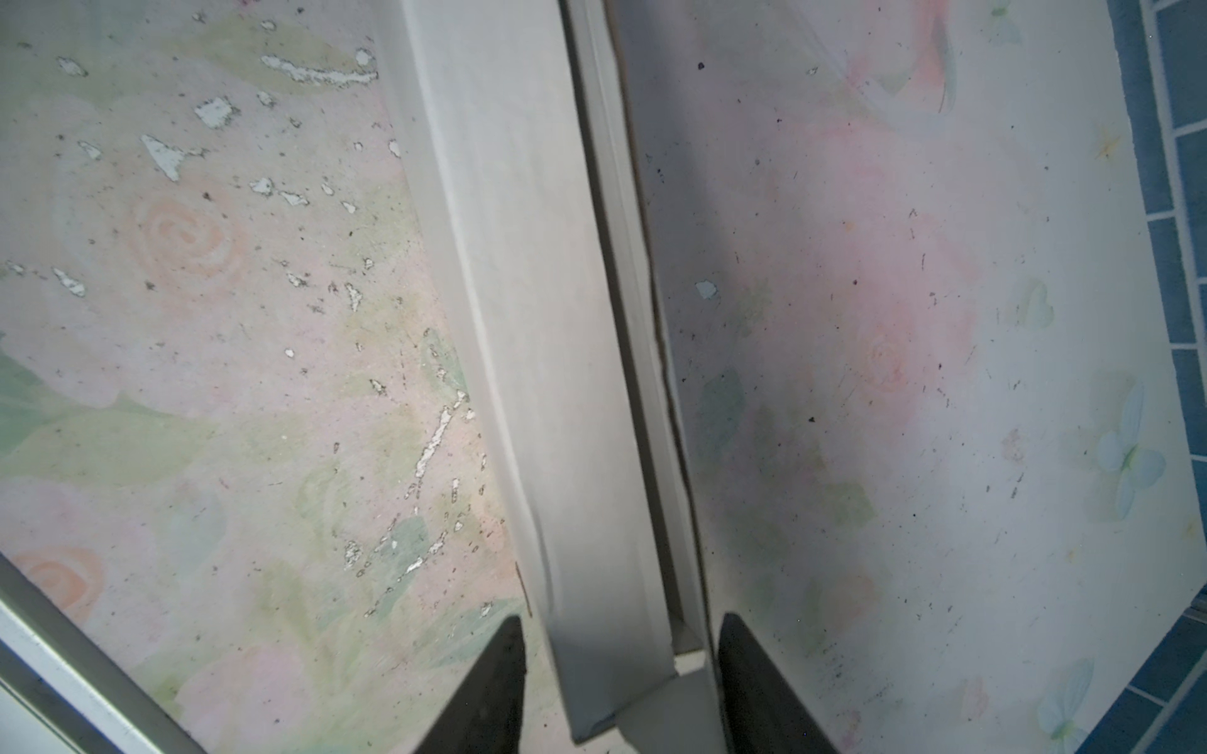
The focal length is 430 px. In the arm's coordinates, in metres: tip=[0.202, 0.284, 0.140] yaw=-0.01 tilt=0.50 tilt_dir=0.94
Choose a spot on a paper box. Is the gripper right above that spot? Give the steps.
Paper box: pixel (522, 327)
Where the gripper would land: (609, 638)
Offset right in the image ≈ -0.019 m
Offset up in the image ≈ 0.064 m
Image right, in the arm's axes = (cos(yaw), sin(yaw)) = (cos(-0.01), sin(-0.01)) = (1.000, -0.010)
Image up, in the arm's axes = (-sin(yaw), cos(yaw)) = (0.010, 1.000)
Move = offset right × image right + offset up × image up = -0.019 × (1.000, -0.010) + 0.064 × (0.010, 1.000) = (-0.018, 0.064) m
Goal = tip + move = (0.202, 0.284) + (-0.018, 0.064) = (0.184, 0.348) m
Distance to move = √((-0.018)² + 0.064²) = 0.066 m
Lined up (within 0.02 m)? 0.066 ≥ 0.02, so no
